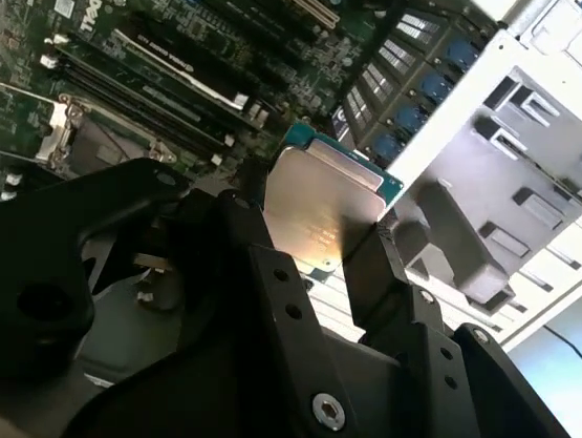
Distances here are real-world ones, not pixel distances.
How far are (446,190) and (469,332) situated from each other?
0.992 ft

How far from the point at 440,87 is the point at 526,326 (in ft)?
1.389

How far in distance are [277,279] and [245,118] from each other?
0.213 meters

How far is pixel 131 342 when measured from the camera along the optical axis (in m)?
0.367

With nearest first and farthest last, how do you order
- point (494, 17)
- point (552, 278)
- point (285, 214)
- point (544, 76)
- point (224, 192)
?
point (224, 192)
point (285, 214)
point (494, 17)
point (544, 76)
point (552, 278)

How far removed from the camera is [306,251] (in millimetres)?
153

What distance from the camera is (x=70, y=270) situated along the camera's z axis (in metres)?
0.069

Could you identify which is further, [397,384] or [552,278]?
[552,278]

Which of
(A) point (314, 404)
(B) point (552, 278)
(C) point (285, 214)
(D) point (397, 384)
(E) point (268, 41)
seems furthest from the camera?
(B) point (552, 278)

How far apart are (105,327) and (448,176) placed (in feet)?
1.134

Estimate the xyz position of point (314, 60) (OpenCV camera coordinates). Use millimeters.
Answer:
(18, -125, 328)

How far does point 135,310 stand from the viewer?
1.259ft

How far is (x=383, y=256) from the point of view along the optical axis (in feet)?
0.447

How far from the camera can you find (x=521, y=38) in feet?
0.591

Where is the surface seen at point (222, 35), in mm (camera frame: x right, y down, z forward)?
(-52, -140, 319)

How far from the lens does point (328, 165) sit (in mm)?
137

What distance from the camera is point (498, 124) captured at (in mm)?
366

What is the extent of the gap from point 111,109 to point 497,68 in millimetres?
294

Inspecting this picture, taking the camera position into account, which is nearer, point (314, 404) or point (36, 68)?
point (314, 404)

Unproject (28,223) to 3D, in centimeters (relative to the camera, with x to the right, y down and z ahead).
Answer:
(-4.7, 0.1, 7.4)

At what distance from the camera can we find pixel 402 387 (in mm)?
84

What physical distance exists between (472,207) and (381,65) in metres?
0.200
